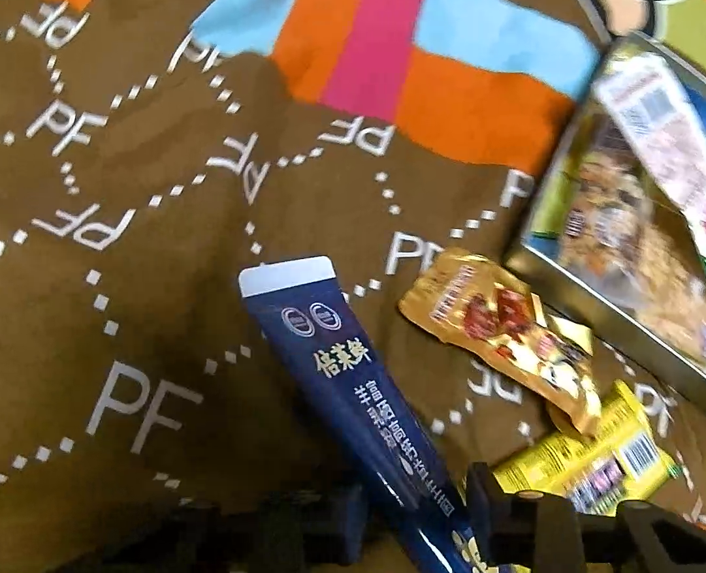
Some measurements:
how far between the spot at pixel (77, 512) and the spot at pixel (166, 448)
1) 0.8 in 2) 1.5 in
2) 1.5 in
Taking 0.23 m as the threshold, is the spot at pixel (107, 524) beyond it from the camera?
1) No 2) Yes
1) No
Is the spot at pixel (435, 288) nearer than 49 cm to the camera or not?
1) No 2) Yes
2) Yes
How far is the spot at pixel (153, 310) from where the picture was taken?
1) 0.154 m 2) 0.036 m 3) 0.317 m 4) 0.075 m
1) 0.154 m
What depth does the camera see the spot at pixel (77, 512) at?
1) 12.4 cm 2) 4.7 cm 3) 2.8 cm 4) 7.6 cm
1) 12.4 cm
